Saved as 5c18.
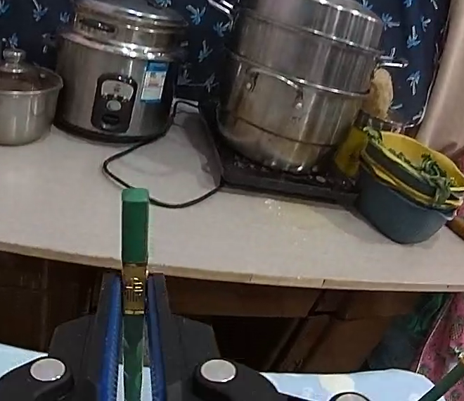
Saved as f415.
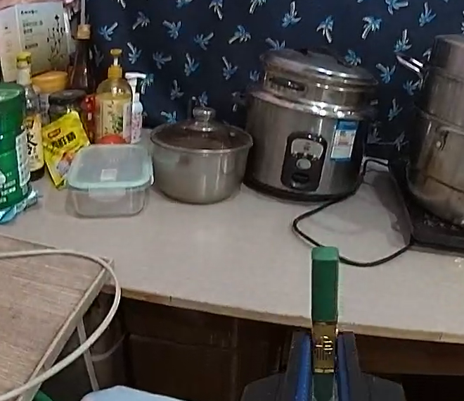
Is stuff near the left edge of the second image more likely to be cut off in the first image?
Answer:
yes
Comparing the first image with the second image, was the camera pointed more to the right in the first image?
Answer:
yes
